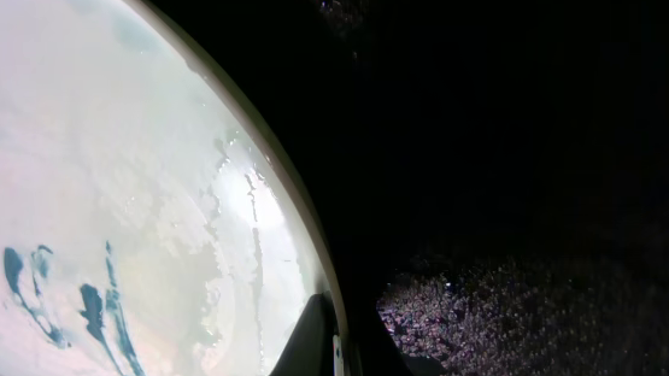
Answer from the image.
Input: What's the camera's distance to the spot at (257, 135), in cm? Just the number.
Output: 8.2
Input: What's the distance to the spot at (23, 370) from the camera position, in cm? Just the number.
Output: 15.0
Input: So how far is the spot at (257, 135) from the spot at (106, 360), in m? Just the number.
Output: 0.105
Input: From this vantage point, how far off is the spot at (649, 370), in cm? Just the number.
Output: 9.1
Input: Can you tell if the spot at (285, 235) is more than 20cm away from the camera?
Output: no
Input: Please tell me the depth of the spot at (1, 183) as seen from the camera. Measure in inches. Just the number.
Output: 4.4
